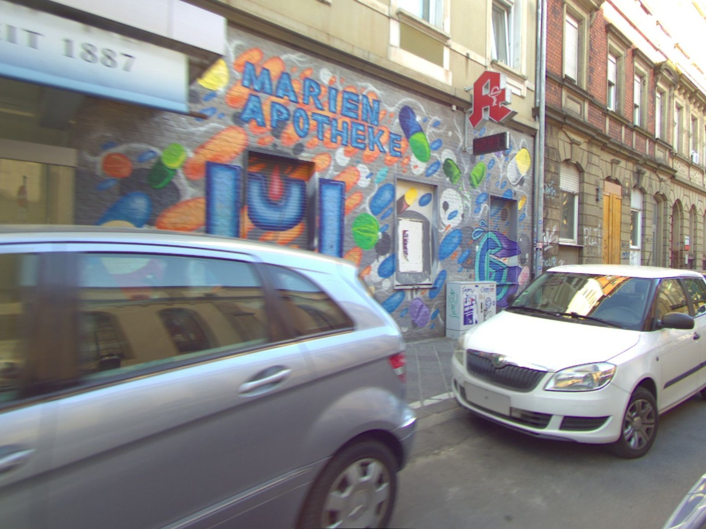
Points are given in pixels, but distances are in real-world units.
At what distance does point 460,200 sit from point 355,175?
2518mm

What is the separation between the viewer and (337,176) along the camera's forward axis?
20.9 feet

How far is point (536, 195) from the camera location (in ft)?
31.9

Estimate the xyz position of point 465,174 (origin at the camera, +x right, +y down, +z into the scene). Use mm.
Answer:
(2126, -1643, 8216)

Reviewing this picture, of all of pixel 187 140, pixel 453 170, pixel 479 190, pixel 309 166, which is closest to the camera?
pixel 187 140

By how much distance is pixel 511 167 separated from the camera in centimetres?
918

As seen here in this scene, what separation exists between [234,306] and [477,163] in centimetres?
660

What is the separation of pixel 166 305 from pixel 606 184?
1278cm

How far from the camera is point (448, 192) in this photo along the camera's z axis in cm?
791

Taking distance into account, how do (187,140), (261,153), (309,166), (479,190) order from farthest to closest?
1. (479,190)
2. (309,166)
3. (261,153)
4. (187,140)

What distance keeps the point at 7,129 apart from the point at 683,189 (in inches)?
798

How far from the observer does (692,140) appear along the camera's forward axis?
1733cm

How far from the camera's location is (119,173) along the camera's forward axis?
466 cm

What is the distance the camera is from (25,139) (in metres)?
4.67

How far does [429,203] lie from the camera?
25.5 feet

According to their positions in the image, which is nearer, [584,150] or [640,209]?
[584,150]

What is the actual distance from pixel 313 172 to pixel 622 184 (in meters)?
11.0

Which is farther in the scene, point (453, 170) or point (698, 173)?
point (698, 173)

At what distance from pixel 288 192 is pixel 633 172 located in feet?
40.1

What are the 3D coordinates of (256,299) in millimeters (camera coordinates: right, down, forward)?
(-576, 197, 2627)

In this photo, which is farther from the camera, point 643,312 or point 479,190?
point 479,190

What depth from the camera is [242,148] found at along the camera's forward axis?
547 cm

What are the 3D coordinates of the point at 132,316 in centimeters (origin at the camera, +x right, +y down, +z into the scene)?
(-141, 32, 286)
